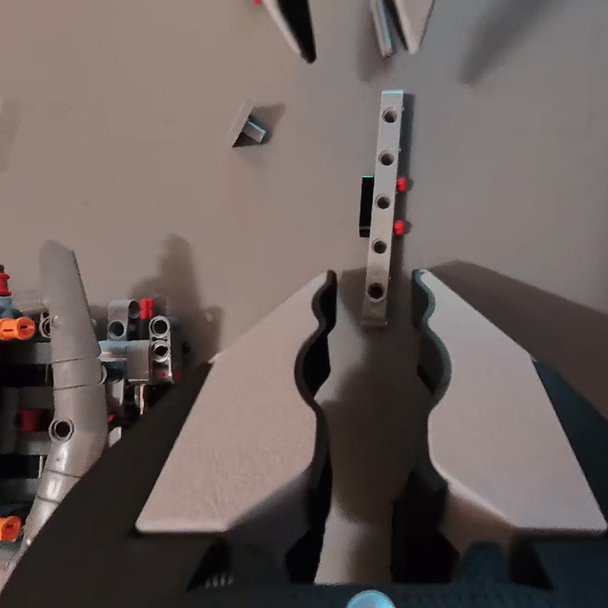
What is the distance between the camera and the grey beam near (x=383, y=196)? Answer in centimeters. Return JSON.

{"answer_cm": 15.3}

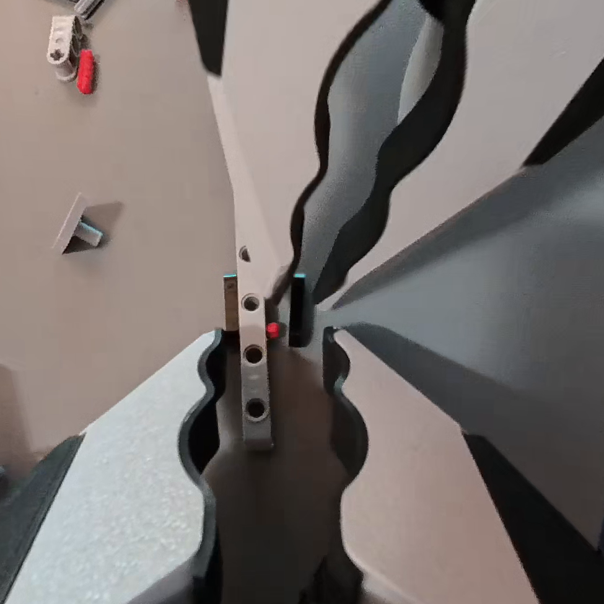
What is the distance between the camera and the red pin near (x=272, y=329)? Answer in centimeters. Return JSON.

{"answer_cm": 15.0}

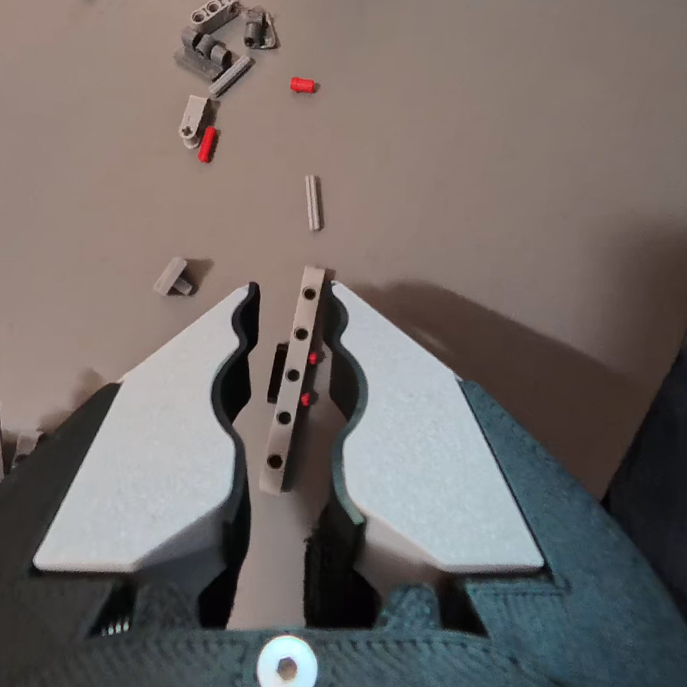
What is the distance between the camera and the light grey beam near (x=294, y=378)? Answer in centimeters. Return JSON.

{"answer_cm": 18.3}

